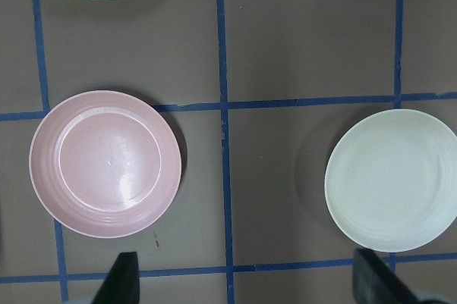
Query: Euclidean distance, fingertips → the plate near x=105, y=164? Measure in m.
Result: approx 0.376 m
